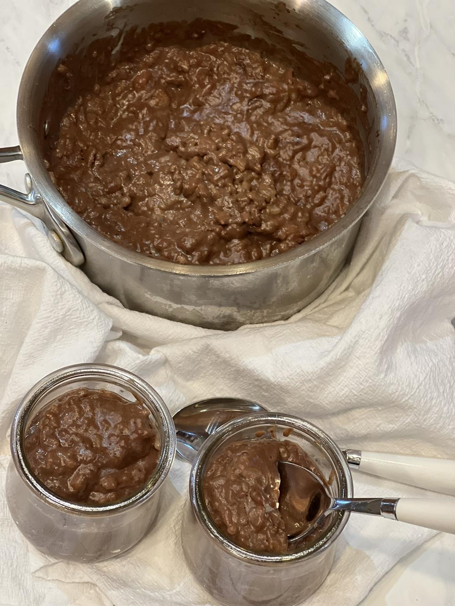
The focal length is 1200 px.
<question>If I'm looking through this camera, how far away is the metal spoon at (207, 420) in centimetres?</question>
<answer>54.0cm</answer>
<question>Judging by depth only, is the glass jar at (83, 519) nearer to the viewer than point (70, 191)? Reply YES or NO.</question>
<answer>YES</answer>
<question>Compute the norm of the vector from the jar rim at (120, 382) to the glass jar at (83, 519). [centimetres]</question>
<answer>6.0cm</answer>
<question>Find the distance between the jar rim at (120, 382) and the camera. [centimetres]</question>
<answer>50.2cm</answer>
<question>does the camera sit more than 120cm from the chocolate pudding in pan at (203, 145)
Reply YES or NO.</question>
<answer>NO</answer>
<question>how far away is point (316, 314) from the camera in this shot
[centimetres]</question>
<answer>56.3cm</answer>
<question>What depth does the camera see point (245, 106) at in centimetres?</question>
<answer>58.8cm</answer>
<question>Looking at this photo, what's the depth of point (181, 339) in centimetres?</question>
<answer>54.8cm</answer>
